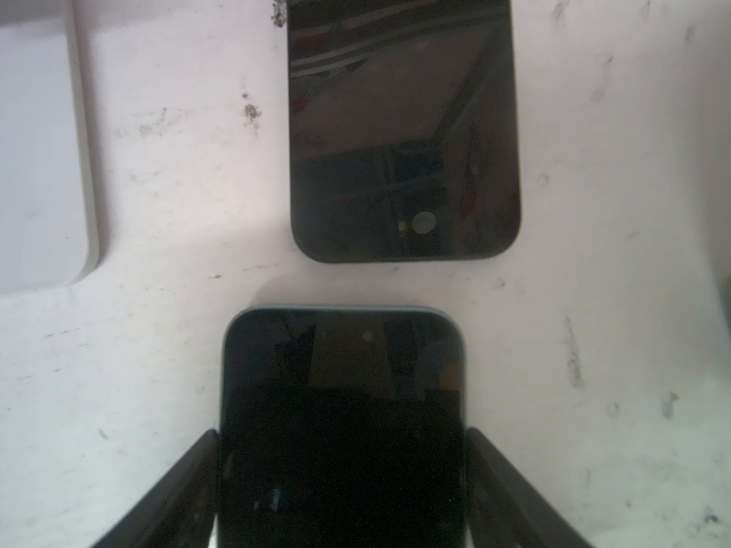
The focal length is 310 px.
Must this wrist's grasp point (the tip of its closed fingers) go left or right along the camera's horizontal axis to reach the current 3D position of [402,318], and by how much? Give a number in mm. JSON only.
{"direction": "right", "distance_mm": 18}

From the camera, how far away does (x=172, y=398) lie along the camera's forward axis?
0.095 m

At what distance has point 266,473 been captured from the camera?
0.087m

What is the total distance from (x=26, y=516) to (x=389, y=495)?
0.116m

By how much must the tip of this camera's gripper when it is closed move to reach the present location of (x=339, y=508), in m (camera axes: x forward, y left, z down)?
(-0.007, 0.001, 0.013)

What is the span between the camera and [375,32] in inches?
3.88

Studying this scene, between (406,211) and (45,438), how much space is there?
13.5 centimetres

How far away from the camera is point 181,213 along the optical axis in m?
0.098

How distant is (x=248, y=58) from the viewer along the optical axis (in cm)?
10.2

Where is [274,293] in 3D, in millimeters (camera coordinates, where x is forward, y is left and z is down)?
(100, 30, 6)

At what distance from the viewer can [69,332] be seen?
9.4 centimetres

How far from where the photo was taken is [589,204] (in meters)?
0.108

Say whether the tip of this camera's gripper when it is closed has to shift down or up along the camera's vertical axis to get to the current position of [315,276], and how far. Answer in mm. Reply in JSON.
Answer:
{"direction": "up", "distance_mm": 49}

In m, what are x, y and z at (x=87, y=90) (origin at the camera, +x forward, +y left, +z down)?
(0.097, 0.096, -0.059)

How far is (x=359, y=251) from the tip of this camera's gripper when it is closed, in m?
0.056

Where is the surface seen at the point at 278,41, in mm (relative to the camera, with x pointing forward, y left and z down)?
(103, 30, -75)

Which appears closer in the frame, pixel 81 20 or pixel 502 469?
pixel 502 469

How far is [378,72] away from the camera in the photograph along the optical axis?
0.322ft

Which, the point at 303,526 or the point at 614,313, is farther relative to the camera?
the point at 614,313

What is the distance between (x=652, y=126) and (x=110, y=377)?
0.197 metres

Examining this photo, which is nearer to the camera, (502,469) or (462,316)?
(502,469)

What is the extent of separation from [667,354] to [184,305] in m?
0.158

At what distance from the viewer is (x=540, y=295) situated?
0.348ft

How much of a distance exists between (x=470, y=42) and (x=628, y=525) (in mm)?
151

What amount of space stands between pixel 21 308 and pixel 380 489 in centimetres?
12.8
